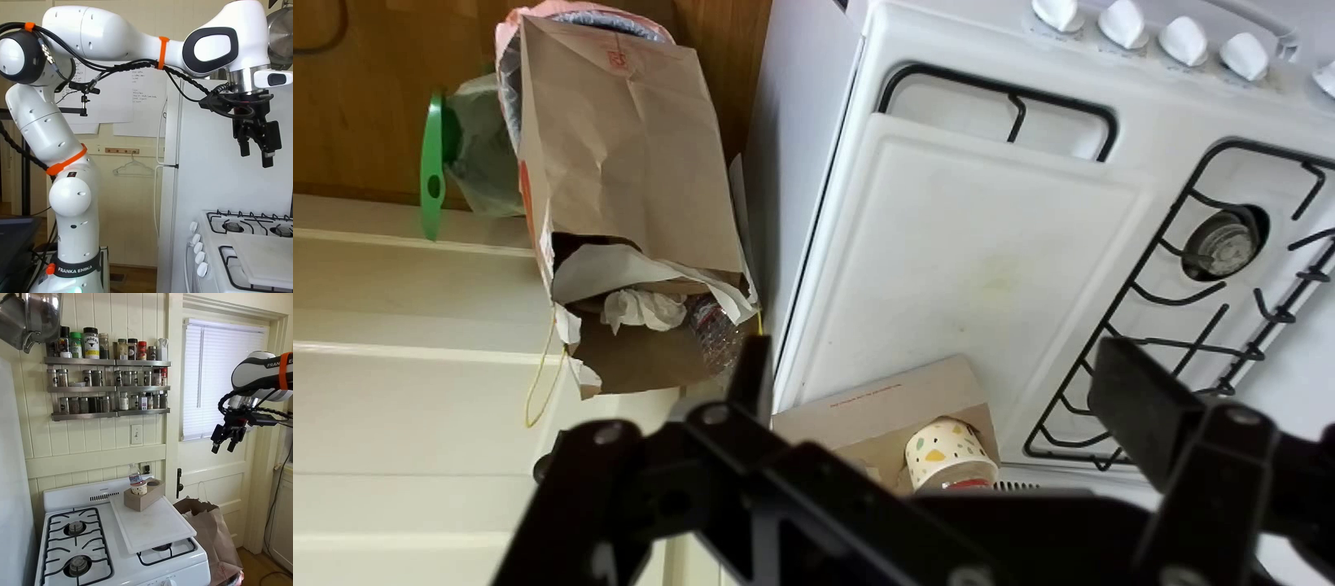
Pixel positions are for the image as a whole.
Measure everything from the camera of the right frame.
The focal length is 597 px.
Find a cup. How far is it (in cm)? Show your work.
Position in the image: (940, 449)
Endpoints: (905, 456), (985, 451)
Apparent size = √((985 - 905)² + (456 - 451)²) = 80 px
Real size ≈ 7.7 cm
Distance from the camera = focal length · real size / apparent size = 597 · 7.7 / 80 = 57.5 cm
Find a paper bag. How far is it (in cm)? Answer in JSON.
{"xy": [635, 163], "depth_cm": 67.0}
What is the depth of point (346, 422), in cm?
90.2
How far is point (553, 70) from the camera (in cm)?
66.8
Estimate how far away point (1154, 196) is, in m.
0.561
